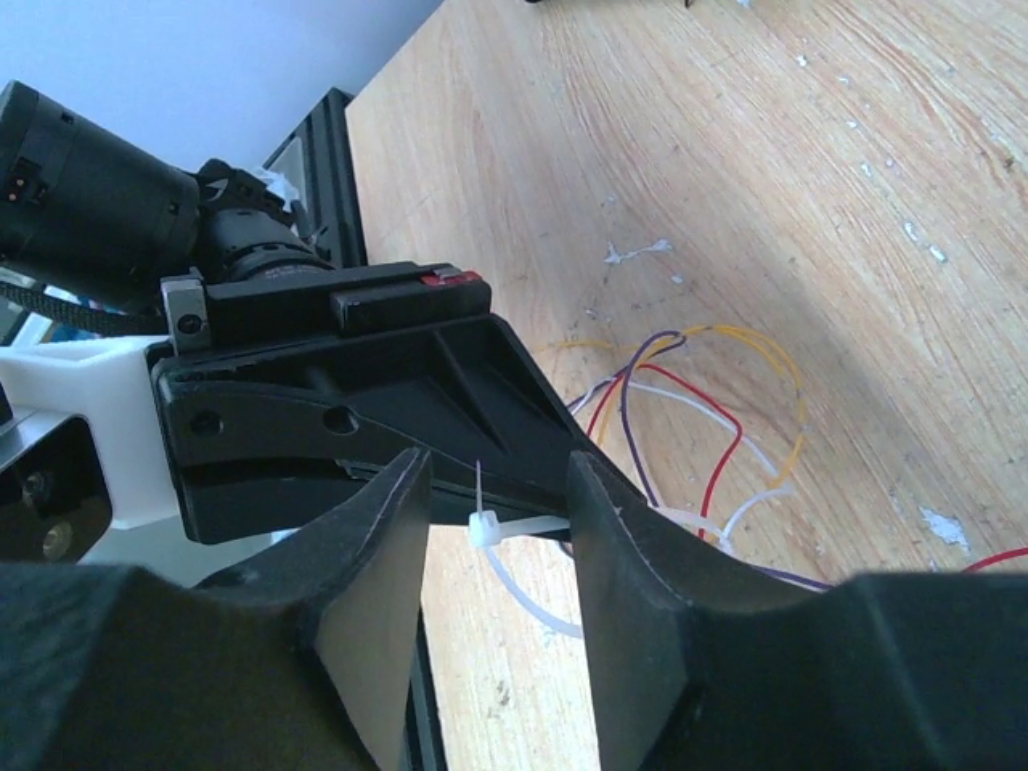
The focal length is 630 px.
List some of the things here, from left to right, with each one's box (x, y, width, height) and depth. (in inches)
- white wire: [483, 548, 100, 91], 11.5 in
- yellow wire: [598, 324, 210, 164], 10.7 in

